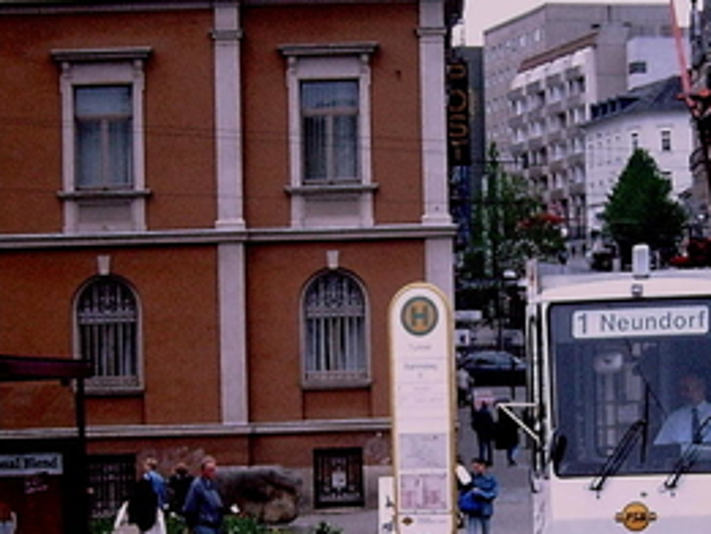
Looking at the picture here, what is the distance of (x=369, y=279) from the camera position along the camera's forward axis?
46921mm

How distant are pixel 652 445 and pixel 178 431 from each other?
28.5 metres

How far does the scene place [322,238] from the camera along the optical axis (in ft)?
154

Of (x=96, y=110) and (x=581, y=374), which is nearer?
(x=581, y=374)

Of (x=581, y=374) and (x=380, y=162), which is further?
(x=380, y=162)

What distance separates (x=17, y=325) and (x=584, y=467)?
96.1 feet

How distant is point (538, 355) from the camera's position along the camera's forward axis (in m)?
19.1

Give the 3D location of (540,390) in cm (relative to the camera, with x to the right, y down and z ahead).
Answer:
(145, 97, 1915)

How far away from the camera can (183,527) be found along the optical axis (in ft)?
125

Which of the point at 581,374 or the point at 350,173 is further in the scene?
the point at 350,173

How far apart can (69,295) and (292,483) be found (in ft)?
19.1

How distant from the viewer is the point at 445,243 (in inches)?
1844

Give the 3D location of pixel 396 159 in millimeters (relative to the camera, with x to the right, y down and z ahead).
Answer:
(786, -2062, 47037)

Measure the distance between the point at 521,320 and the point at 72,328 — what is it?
28.0m

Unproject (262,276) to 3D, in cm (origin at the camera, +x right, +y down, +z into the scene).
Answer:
(-177, 18, 4695)

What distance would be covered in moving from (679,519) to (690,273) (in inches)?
76.0

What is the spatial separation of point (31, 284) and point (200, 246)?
3307mm

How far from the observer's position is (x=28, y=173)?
47037 mm

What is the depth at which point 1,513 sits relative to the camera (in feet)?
62.3

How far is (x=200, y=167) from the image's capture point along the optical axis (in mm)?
46791

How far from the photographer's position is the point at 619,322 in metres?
18.9
